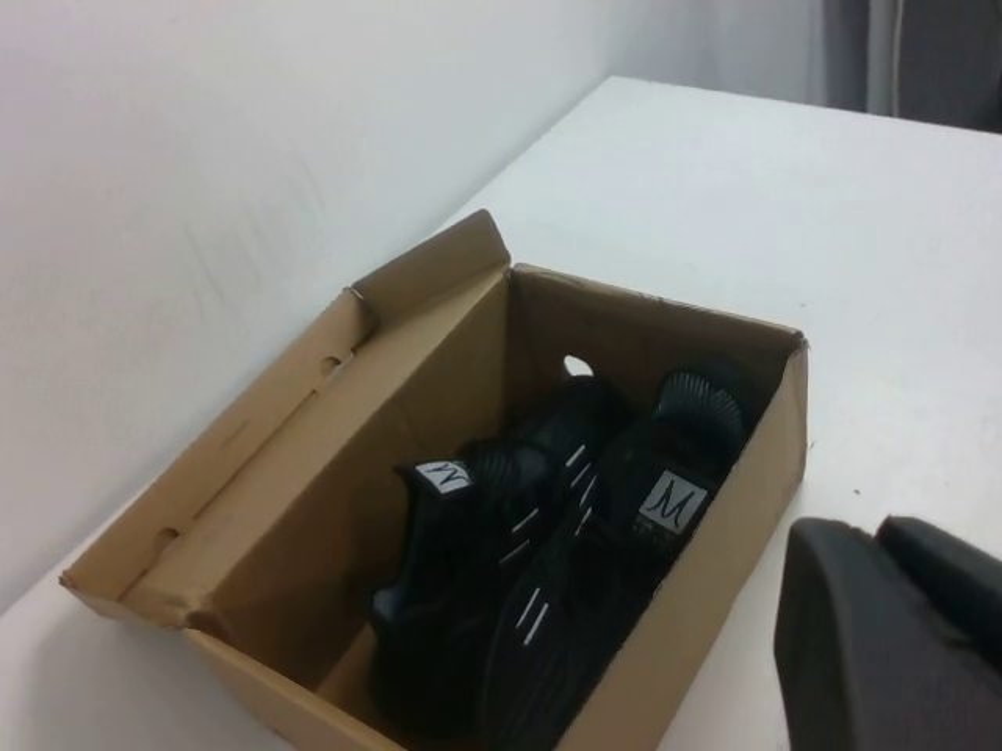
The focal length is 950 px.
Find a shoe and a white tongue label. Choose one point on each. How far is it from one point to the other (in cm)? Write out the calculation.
Shoe: at (489, 507), depth ≈ 55.6 cm
White tongue label: at (677, 499), depth ≈ 48.7 cm
Offset across the image ≈ 9.7 cm
Depth offset = 55.6 - 48.7 = 6.9 cm
Total distance = sqrt(offset across the image^2 + depth offset^2) = sqrt(9.7^2 + 6.9^2) = 11.9 cm
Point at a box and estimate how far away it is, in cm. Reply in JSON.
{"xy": [255, 551], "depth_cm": 53.1}
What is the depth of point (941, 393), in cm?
65.2
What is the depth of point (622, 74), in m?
1.09
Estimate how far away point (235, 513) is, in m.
0.62
